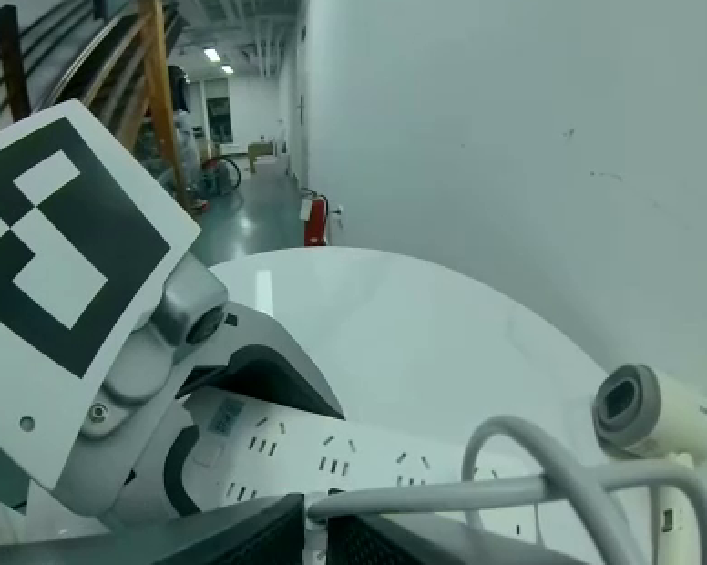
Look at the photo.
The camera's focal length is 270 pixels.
The range offset of the spot at pixel (308, 237) beyond the spot at pixel (414, 409) is 1651 mm.
The 3D distance between the spot at pixel (161, 294) and the spot at pixel (461, 314) comes to 294 mm.
Looking through the camera, the spot at pixel (461, 314) is about 301 mm away.
The camera is separated from the spot at pixel (259, 432) by 135 mm.
From the viewpoint of this photo, the spot at pixel (281, 243) is 2120 mm away.
Measured point to point, the spot at pixel (281, 243) and the spot at pixel (308, 237) are 379 mm apart.
